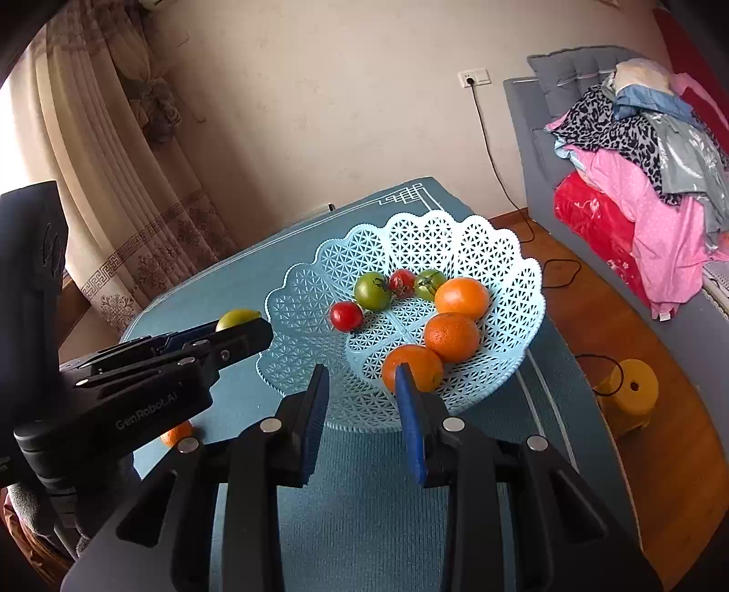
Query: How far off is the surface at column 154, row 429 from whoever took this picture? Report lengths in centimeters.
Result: Approximately 6.3 centimeters
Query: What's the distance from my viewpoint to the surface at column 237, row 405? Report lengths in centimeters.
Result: Approximately 24.1 centimeters
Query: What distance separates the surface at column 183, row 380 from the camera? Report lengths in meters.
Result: Approximately 0.073 meters
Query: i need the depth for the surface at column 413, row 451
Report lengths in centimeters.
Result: Approximately 7.4 centimeters
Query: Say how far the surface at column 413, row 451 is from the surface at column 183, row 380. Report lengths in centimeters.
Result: Approximately 7.4 centimeters
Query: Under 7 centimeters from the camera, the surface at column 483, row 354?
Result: No
